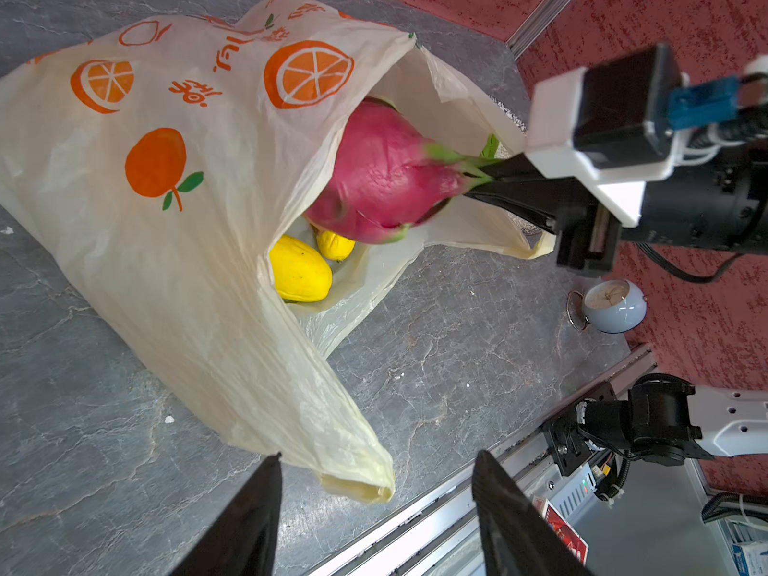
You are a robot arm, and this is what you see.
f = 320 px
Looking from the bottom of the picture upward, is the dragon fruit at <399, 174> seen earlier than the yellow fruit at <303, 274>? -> no
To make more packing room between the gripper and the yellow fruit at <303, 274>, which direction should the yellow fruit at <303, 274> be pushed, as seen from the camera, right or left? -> left
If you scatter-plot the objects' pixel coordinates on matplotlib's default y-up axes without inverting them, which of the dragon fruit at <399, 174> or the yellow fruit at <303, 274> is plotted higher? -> the yellow fruit
